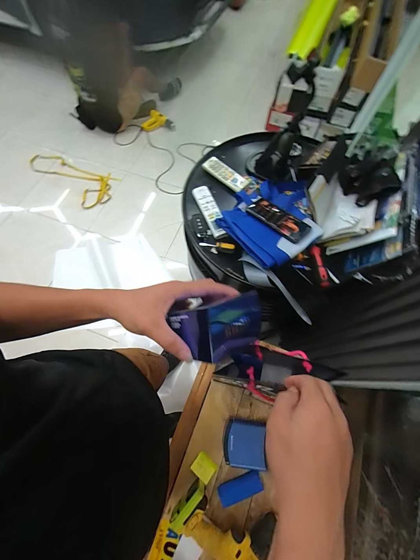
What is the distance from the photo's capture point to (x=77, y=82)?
180.6cm

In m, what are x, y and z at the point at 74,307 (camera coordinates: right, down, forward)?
(-0.180, 0.037, 0.318)

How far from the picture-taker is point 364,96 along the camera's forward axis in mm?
1514

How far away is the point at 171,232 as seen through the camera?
1.705m

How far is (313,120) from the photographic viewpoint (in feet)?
6.218

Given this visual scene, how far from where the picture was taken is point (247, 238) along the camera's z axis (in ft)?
1.926

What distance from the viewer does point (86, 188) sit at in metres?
1.957

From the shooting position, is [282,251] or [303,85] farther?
[303,85]

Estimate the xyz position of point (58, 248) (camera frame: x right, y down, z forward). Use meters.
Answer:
(-1.126, -0.235, 1.776)

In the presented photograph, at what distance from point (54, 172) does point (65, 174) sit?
0.309 feet

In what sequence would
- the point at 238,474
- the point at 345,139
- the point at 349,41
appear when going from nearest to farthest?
the point at 238,474 < the point at 345,139 < the point at 349,41

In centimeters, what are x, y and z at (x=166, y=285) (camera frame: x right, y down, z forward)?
(-5.7, 0.7, 31.3)

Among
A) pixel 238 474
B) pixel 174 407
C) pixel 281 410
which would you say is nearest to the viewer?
pixel 281 410

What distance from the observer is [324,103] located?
1751 mm

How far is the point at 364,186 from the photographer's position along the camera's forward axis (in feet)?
1.919

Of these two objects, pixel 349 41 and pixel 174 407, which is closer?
pixel 174 407

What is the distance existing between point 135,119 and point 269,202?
6.426 feet

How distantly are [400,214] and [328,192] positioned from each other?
0.628 ft

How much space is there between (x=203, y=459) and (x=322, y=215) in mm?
699

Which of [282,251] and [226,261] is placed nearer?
[282,251]

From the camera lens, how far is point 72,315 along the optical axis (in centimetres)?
31.8

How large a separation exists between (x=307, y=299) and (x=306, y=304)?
0.019 metres

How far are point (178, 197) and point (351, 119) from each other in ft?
4.606
